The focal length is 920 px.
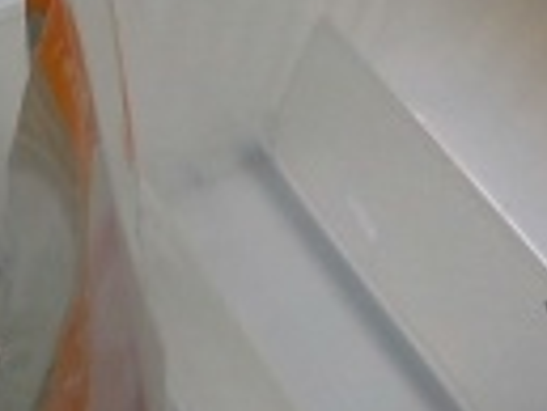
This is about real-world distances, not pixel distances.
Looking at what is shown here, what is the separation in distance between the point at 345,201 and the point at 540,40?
0.073 meters

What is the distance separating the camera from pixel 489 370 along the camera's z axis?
0.274 metres

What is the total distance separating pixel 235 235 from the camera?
0.989 ft

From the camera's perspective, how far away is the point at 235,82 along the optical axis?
285 mm

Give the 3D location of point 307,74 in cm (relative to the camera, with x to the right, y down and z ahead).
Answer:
(0.9, -4.0, 29.1)

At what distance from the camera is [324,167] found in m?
0.299

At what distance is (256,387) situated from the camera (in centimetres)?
21.5

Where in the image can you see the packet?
[82, 391]

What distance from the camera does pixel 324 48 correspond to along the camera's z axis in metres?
0.281

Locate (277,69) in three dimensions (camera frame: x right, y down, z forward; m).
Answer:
(0.000, -0.042, 0.293)

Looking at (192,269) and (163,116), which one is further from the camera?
(163,116)

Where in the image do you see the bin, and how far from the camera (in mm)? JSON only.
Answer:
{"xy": [472, 116], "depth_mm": 322}

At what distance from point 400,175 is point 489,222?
0.031 metres

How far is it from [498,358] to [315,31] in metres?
0.107

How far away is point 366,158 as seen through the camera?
0.929 feet

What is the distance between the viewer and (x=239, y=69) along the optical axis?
28.2cm

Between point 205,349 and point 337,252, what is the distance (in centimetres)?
8.4
